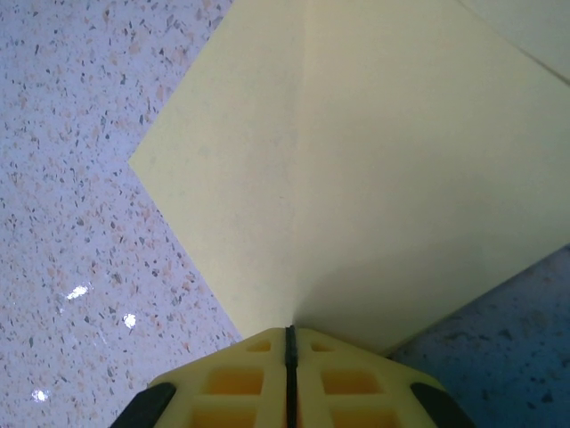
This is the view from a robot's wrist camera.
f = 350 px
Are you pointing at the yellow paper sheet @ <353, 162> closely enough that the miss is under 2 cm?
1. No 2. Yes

1

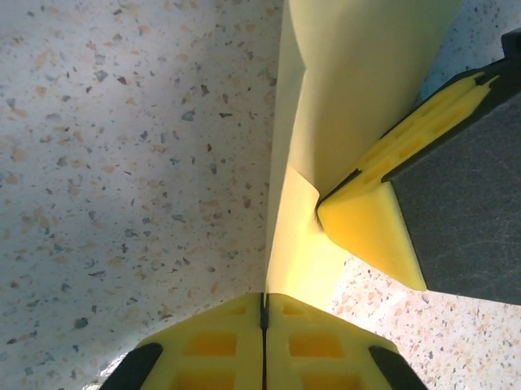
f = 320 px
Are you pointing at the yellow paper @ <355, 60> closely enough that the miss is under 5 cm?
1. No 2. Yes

1

